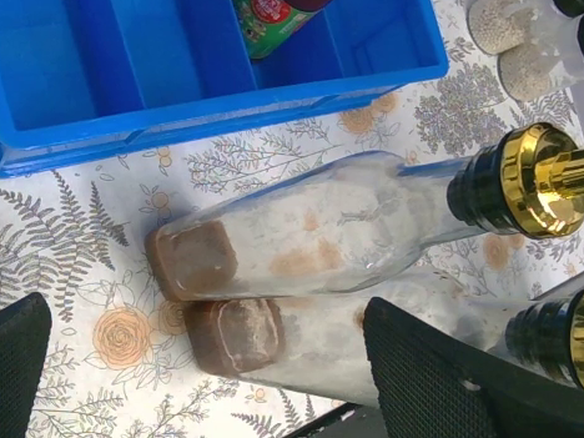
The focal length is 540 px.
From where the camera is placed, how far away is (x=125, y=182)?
36.1 centimetres

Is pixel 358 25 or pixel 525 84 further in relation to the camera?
pixel 525 84

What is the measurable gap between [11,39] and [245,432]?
0.31 m

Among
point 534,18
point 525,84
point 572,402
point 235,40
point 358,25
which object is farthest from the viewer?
point 525,84

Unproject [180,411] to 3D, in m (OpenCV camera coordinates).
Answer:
(-0.077, 0.133, 0.359)

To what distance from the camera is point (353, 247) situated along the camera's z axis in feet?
0.72

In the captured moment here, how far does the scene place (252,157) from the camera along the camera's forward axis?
0.43 metres

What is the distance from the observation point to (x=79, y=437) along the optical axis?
1.037 feet

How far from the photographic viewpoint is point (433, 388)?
10.7 cm

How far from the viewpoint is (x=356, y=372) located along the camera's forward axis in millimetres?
250

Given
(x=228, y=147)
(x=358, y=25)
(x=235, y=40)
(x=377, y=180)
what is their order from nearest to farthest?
1. (x=377, y=180)
2. (x=235, y=40)
3. (x=228, y=147)
4. (x=358, y=25)

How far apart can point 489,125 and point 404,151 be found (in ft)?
0.46

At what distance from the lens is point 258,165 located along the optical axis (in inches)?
16.93

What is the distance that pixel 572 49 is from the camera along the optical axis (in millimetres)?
587

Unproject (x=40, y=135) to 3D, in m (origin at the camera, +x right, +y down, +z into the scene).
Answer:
(-0.124, -0.041, 0.250)

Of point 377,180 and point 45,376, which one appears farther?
point 45,376

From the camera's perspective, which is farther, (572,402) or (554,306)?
(554,306)

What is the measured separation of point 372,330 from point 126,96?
9.40 inches

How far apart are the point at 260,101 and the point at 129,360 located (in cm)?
18.8

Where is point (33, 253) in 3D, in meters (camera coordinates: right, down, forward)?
(-0.162, 0.022, 0.317)

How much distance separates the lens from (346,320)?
0.25 metres

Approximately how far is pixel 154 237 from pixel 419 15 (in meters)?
0.27

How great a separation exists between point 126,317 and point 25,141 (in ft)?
0.48
